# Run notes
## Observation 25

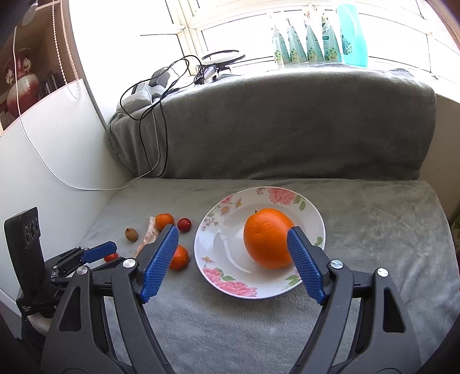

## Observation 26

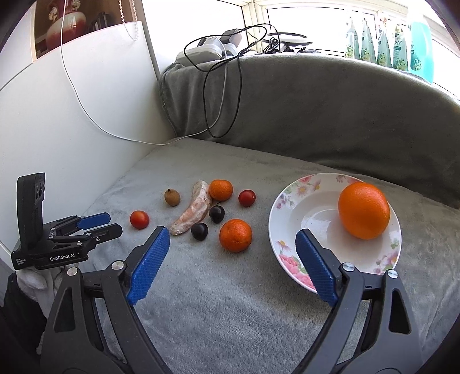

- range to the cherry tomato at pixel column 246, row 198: 25.6 cm
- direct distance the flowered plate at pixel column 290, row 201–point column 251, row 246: 7.7 cm
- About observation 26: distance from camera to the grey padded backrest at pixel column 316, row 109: 26.5 cm
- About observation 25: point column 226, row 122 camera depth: 32.3 cm
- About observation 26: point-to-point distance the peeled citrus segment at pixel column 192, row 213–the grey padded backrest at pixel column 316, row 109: 26.6 cm
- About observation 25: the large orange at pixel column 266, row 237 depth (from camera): 18.0 cm
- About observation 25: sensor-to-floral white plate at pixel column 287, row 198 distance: 26.7 cm
